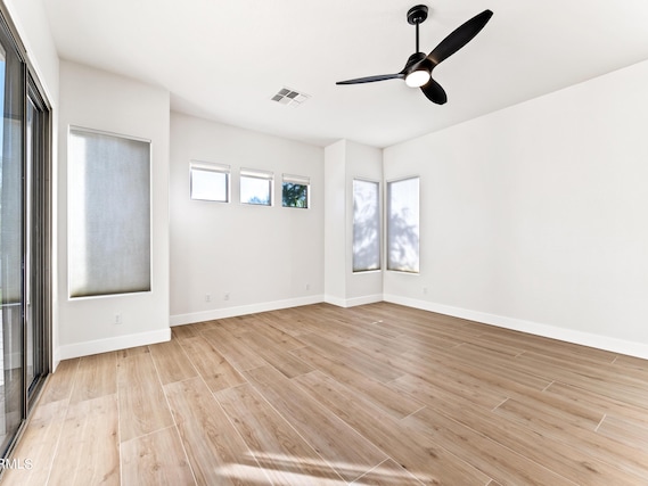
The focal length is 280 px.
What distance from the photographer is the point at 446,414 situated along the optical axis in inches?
81.4

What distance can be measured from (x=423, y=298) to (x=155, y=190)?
14.9ft

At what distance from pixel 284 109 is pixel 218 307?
318 cm

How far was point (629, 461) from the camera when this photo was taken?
1665 mm

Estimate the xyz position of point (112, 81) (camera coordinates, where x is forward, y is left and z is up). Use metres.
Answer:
(3.12, 2.38, 1.81)

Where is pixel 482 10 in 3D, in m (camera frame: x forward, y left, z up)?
(2.33, -1.27, 1.87)

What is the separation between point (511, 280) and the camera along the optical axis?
162 inches

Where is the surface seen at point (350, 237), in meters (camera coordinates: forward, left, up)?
(5.42, -0.49, 0.11)

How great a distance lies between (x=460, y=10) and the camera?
7.64ft

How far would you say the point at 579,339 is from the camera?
3.51 meters

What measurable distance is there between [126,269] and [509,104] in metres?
5.35

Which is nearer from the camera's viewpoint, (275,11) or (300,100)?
(275,11)

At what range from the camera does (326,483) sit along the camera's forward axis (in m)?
1.47

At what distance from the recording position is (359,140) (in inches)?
213

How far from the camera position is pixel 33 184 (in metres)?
2.24

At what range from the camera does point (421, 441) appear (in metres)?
1.80

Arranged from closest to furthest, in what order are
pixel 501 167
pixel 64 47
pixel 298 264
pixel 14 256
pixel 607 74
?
pixel 14 256, pixel 64 47, pixel 607 74, pixel 501 167, pixel 298 264

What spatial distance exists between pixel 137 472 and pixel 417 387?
6.69 ft

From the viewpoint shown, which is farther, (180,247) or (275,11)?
(180,247)

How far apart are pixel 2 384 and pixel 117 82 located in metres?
3.10

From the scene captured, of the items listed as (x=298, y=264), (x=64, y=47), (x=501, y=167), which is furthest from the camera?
(x=298, y=264)

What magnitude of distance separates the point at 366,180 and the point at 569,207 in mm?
3130

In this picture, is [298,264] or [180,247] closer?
[180,247]
